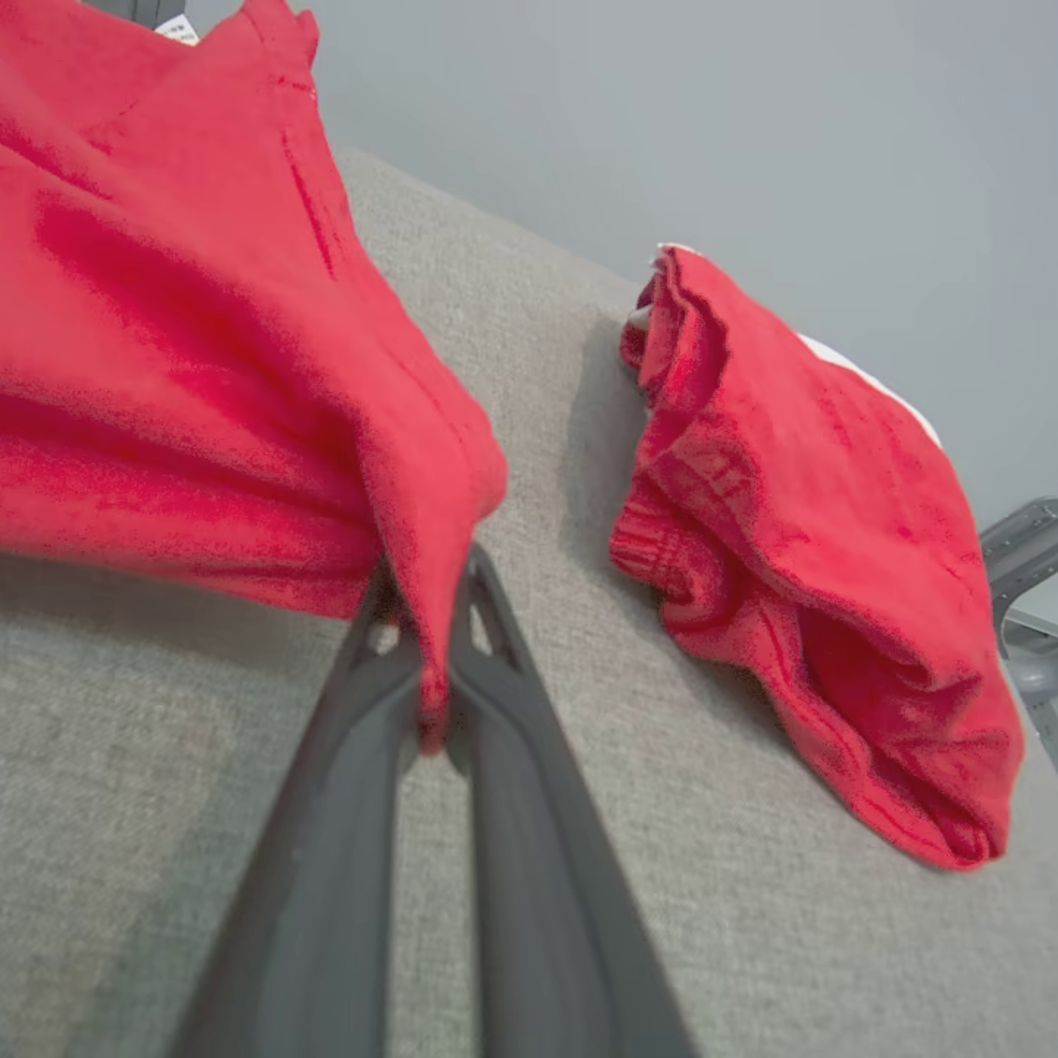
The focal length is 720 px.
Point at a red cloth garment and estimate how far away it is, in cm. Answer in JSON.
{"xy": [792, 531], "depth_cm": 15.9}
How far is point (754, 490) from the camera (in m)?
0.150
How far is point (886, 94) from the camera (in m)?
0.508
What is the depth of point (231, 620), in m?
0.131
